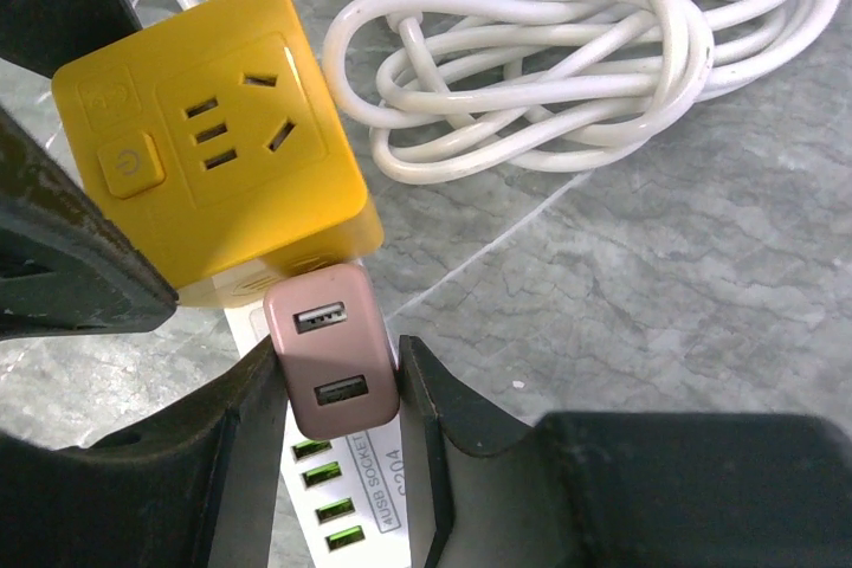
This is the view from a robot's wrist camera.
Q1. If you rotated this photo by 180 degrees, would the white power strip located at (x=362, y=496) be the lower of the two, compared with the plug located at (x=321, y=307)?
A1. No

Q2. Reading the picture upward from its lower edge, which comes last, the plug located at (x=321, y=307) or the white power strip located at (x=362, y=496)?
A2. The plug

